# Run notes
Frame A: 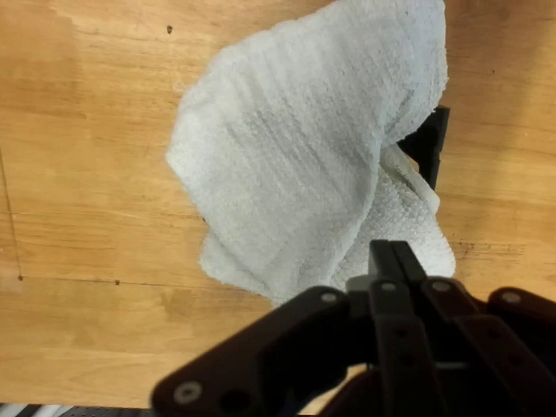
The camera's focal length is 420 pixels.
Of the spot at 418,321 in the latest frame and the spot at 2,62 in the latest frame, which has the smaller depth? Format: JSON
{"result": "spot at 418,321 in the latest frame"}

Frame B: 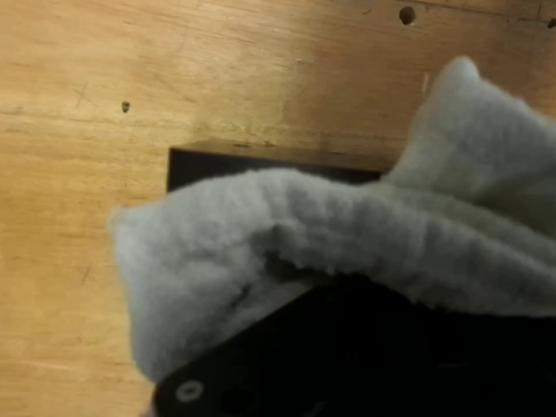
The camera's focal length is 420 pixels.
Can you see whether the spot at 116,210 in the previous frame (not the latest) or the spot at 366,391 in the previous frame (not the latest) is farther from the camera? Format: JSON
{"result": "spot at 116,210 in the previous frame (not the latest)"}

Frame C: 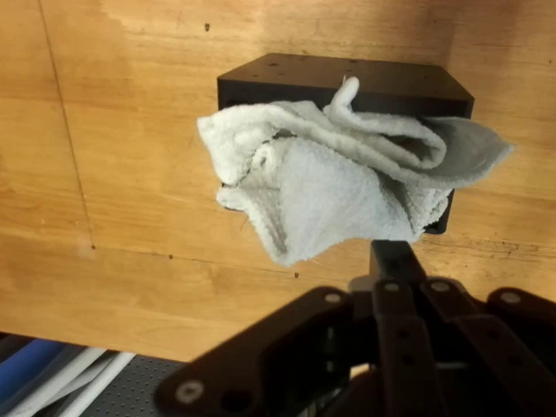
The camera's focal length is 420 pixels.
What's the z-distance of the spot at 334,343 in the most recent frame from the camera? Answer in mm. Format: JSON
{"result_mm": 118}

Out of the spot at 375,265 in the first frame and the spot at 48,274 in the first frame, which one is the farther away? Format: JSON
{"result": "spot at 48,274 in the first frame"}

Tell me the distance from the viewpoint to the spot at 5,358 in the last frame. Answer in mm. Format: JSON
{"result_mm": 1148}

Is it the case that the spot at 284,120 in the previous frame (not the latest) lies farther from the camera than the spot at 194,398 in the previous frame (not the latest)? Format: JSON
{"result": true}

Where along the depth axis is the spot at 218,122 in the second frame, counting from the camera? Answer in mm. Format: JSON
{"result_mm": 249}

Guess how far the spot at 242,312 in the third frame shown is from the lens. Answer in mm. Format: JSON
{"result_mm": 473}

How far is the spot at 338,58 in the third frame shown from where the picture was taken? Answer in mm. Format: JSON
{"result_mm": 327}

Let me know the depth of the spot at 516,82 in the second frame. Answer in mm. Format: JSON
{"result_mm": 248}

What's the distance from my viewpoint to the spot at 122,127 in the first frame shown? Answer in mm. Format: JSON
{"result_mm": 369}

